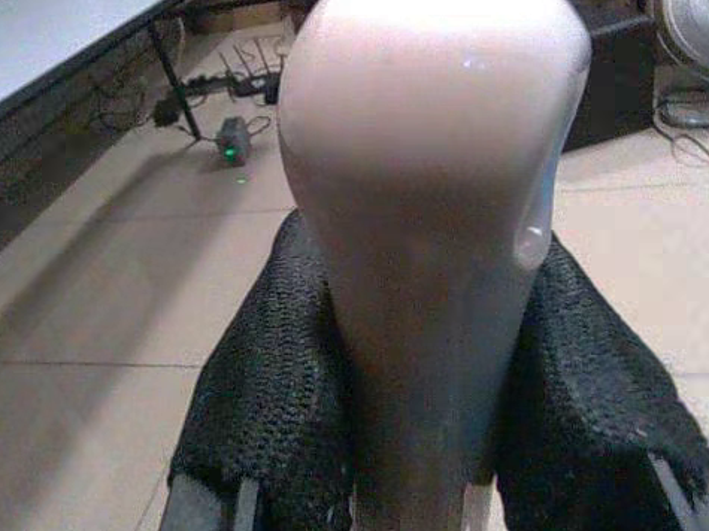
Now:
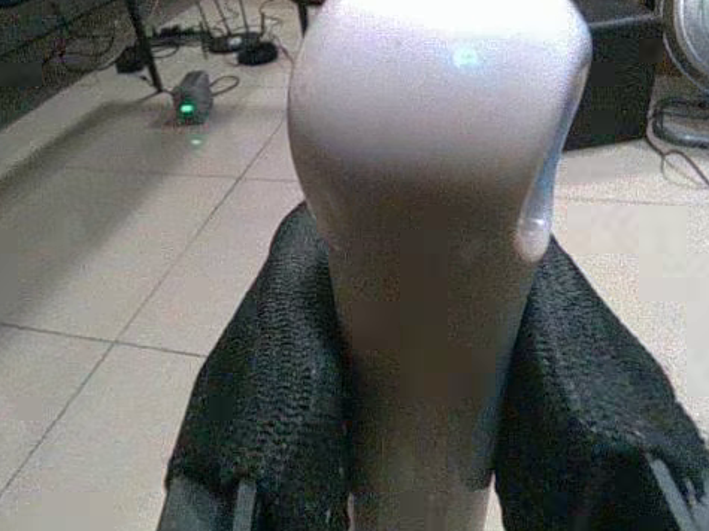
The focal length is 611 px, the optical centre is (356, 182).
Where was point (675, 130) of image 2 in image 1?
[680, 116]
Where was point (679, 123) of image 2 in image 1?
[684, 108]
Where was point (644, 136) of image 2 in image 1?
[651, 125]
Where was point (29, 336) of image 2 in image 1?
[134, 371]
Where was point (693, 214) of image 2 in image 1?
[706, 190]
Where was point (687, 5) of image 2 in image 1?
[674, 0]
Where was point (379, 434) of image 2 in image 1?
on the gripper
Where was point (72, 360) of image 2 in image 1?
[178, 386]
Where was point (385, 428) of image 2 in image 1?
on the gripper
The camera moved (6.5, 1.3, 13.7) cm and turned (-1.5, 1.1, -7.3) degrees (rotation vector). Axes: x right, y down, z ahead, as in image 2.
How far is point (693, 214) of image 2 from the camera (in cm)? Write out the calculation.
Match in image 1: (706, 190)
Lens distortion: small
Corrected for the turn = (706, 190) rotated by (1.5, -1.1, 7.3) degrees = (688, 217)
Shift in x = 688 - 693 = -5 px, too small to triangulate
Depth ≈ 109.7 cm
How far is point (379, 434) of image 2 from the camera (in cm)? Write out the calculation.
Match in image 1: it moves with the camera, so can't triangulate
Depth ≈ 6.8 cm
